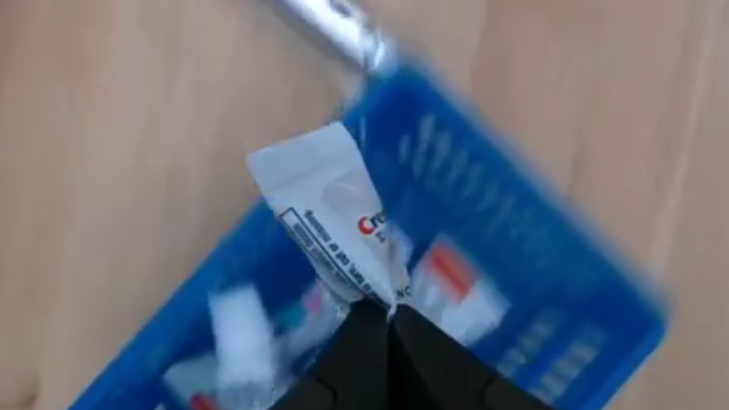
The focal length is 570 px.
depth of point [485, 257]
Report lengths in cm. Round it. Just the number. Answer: 20
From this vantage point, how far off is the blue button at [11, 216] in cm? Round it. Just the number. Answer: not in view
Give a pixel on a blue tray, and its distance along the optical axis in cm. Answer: [539, 248], 18 cm
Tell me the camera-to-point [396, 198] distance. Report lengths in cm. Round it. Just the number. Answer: 20
